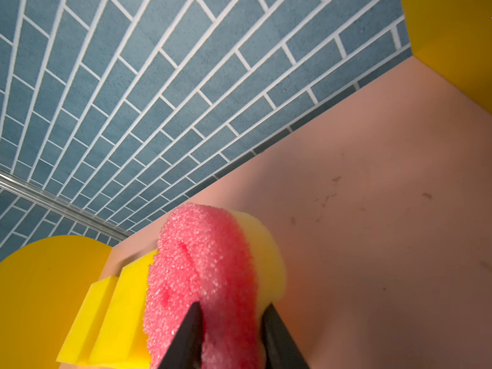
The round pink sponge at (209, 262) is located 2.7 centimeters from the end effector's fingertips.
